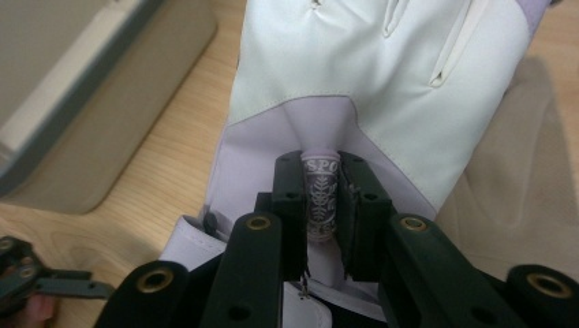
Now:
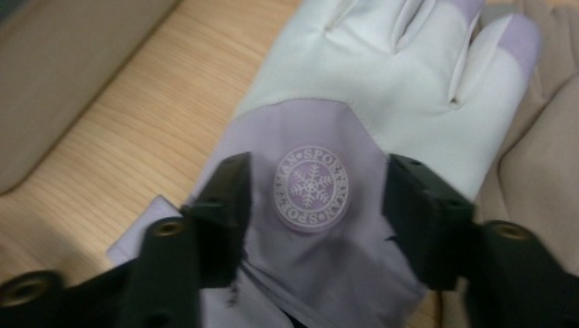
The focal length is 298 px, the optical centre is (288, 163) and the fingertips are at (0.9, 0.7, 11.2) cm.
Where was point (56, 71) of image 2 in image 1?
[126, 114]
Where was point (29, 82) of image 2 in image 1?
[110, 125]
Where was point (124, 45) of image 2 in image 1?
[169, 87]
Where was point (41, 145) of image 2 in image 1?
[115, 171]
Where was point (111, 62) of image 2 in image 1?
[160, 101]
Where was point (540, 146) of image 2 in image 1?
[491, 138]
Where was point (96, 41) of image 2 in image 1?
[151, 88]
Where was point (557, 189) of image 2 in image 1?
[504, 170]
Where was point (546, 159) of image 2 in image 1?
[496, 149]
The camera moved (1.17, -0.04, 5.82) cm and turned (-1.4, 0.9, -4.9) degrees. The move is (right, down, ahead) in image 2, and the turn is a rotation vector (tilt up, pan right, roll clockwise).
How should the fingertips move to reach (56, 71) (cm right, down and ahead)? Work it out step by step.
In image 1: (126, 114)
Lens distortion: small
Without the rotation = (126, 114) rotated by (1.4, -0.9, 4.9) degrees = (124, 92)
Shift in x = 124 - 56 = 68 px
Pixels from centre = 124 - 288 = -164 px
Depth = (focal length × move right - pixels from centre × move ahead) / shift = (298 × 1.17 - (-164) × 5.82) / 68 = (348.66 - (-954.48)) / 68 = 1303.14 / 68 = 19.2 cm
Right of the camera ≈ -15.2 cm
Down from the camera ≈ -6.0 cm
Offset = (right, down, depth) - fingertips = (-15.2, -6.0, 19.2) - (0.9, 0.7, 11.2) = (-16.1, -6.7, 8.0) cm
Between the fingers? no
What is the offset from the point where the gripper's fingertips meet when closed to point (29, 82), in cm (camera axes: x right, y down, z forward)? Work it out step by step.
In image 1: (110, 125)
Lens distortion: small
Without the rotation = (110, 125) rotated by (1.4, -0.9, 4.9) degrees = (107, 102)
Shift in x = 107 - 29 = 78 px
Pixels from centre = 107 - 288 = -181 px
Depth = (focal length × move right - pixels from centre × move ahead) / shift = (298 × 1.17 - (-181) × 5.82) / 78 = (348.66 - (-1053.42)) / 78 = 1402.08 / 78 = 18.0 cm
Right of the camera ≈ -15.9 cm
Down from the camera ≈ -4.9 cm
Offset = (right, down, depth) - fingertips = (-15.9, -4.9, 18.0) - (0.9, 0.7, 11.2) = (-16.8, -5.6, 6.8) cm
Between the fingers? no
